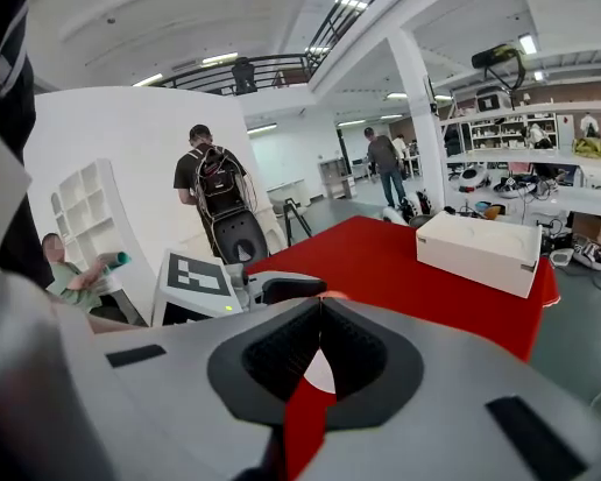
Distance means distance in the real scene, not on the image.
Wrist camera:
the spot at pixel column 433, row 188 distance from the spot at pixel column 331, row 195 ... 3.47 m
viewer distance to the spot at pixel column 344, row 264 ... 0.48 m
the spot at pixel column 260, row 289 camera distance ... 0.22 m
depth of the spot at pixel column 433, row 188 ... 1.70 m
